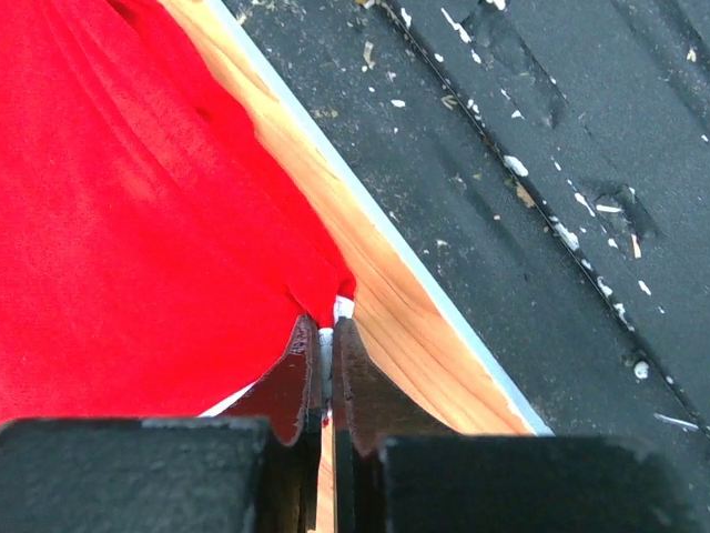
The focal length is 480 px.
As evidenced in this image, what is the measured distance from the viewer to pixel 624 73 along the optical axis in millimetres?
120

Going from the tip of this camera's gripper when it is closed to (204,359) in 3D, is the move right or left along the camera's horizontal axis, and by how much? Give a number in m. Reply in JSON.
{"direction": "left", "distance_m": 0.044}

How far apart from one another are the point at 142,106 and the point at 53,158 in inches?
1.62

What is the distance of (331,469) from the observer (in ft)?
0.24

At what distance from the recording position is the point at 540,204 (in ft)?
0.44

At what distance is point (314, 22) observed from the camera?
0.15 meters

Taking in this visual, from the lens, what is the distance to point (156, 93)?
0.472ft

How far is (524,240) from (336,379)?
8.8 cm

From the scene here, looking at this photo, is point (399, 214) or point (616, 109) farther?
point (399, 214)

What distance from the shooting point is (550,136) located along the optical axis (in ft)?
0.42

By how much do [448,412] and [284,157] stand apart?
0.311 feet

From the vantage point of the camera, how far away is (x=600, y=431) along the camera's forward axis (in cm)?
16.5

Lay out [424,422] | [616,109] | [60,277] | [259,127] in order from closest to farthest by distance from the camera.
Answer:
[424,422], [616,109], [259,127], [60,277]

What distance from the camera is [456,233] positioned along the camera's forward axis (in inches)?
6.27

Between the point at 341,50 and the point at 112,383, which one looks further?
the point at 112,383

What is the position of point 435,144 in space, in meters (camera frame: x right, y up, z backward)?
(0.025, 0.039, -0.154)

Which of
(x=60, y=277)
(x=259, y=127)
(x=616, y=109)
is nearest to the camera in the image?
(x=616, y=109)

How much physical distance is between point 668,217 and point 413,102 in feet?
0.26

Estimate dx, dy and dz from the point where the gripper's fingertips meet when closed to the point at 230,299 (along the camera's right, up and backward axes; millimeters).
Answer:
(-33, 8, -7)

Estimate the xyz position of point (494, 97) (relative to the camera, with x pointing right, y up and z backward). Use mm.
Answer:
(36, 44, -128)

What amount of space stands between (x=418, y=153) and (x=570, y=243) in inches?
2.10

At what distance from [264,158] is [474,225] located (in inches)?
2.76

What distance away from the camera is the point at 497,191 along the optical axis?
6.04 inches

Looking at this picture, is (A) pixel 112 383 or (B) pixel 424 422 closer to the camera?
(B) pixel 424 422

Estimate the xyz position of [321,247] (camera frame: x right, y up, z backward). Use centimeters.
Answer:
(-1.1, 0.6, -14.8)

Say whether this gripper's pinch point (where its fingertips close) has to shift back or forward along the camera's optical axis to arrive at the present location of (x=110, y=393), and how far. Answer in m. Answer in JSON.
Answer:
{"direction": "forward", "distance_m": 0.027}

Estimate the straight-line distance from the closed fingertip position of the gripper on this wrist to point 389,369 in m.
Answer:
0.02
